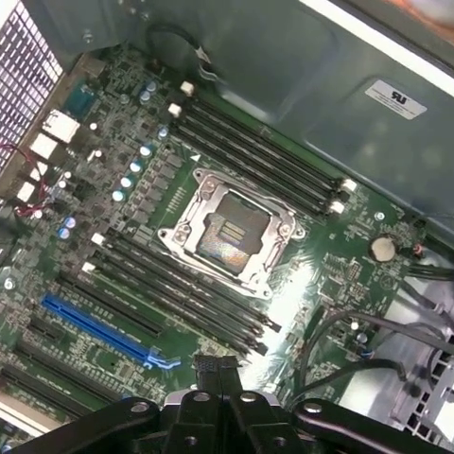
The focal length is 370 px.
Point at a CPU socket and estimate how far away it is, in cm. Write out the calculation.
Location: (232, 234)
Endpoints: (185, 209), (280, 257)
Span in the image = √((280 − 185)² + (257 − 209)²) = 106 px
Physical span ≈ 8.4 cm
Depth = focal length × physical span / span in the image = 370 × 8.4 / 106 = 29.3 cm
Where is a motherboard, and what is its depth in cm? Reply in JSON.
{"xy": [192, 232], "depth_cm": 29.1}
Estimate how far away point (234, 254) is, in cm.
29.6
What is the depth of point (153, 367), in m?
0.291
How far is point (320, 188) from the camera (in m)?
0.302
